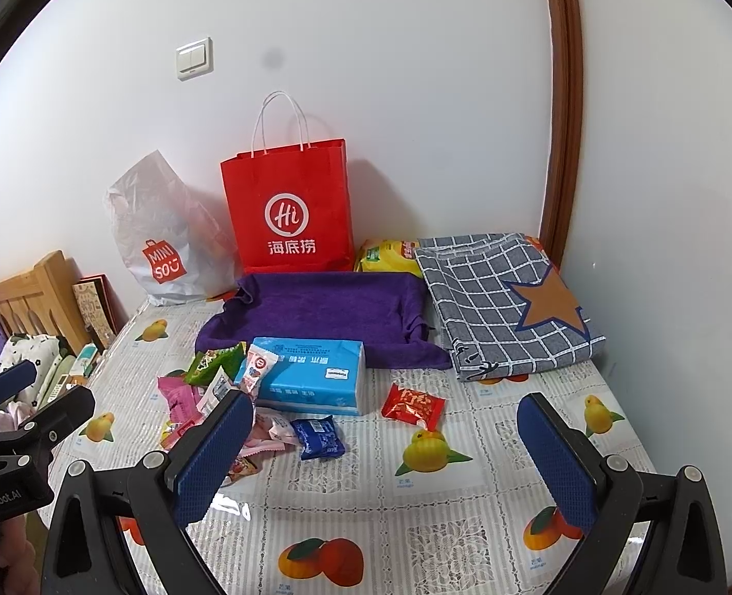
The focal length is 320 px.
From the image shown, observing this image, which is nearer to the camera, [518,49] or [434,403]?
[434,403]

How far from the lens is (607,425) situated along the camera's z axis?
1.000ft

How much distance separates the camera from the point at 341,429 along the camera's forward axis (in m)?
0.36

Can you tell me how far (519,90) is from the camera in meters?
0.51

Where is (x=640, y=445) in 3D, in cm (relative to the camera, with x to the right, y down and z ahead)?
(36.0, 19.7, 26.5)

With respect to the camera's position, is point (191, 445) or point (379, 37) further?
point (379, 37)

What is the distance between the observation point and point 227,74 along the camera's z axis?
1.622 feet

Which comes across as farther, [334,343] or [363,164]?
[363,164]

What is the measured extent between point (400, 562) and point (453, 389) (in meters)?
0.24

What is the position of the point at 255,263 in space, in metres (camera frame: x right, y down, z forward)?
(-0.224, -0.070, 0.612)

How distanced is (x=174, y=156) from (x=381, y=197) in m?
0.50

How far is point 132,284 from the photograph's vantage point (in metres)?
0.76

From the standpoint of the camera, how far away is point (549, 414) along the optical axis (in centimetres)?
8.5

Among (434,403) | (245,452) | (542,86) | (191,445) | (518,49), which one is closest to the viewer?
(191,445)

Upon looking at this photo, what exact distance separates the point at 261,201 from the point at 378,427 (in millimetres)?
428

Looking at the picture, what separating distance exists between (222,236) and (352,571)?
621 mm

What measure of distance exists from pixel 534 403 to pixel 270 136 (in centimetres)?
66.3

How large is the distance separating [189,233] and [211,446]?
1.827 ft

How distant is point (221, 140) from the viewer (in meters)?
0.57

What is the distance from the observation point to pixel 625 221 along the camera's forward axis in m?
0.42

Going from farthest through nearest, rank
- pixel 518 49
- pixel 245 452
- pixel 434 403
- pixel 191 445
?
pixel 518 49 → pixel 434 403 → pixel 245 452 → pixel 191 445

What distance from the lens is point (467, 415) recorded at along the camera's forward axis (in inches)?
14.18

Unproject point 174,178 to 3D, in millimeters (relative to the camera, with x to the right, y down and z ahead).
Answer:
(-371, -229, 498)
